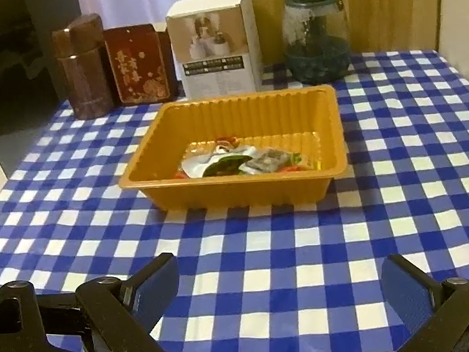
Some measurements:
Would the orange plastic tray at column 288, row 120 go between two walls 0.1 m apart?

no

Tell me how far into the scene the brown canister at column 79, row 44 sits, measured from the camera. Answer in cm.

67.9 cm

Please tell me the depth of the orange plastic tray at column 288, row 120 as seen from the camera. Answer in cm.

61.5 cm

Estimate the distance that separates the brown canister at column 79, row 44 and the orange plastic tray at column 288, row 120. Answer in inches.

17.0 in

